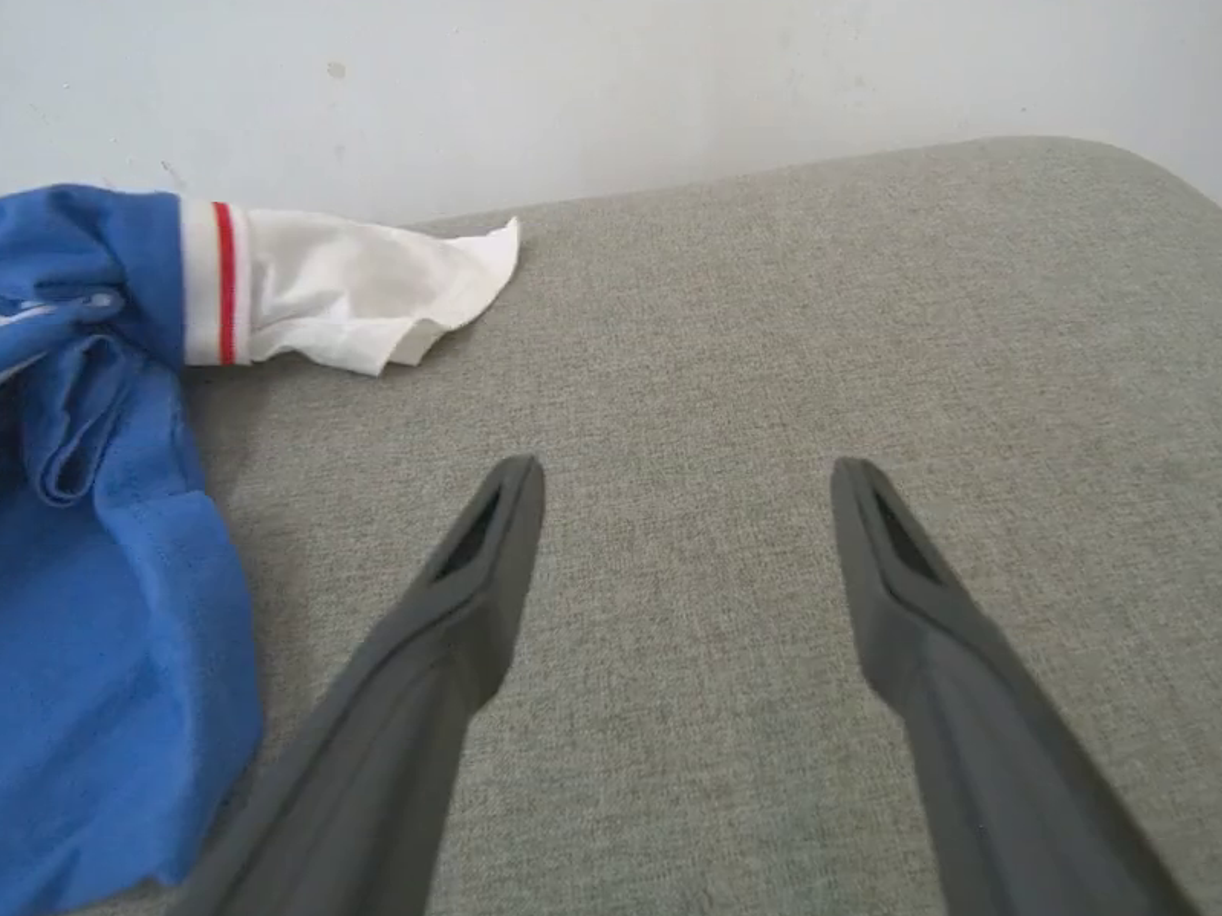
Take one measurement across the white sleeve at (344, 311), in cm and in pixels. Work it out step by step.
True size ≈ 5.6 cm
Edge pixels: (341, 367), (349, 221)
Size in pixels = √((349 − 341)² + (367 − 221)²) = 146 px
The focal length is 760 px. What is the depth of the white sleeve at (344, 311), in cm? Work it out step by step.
Distance = focal length × true size ÷ size in pixels = 760 × 5.6 ÷ 146 = 29.2 cm
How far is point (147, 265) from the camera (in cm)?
24.0
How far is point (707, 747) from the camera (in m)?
0.171
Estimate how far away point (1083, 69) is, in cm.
48.5
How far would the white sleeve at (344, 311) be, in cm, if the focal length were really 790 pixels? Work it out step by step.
Distance = focal length × true size ÷ size in pixels = 790 × 5.6 ÷ 146 = 30.3 cm
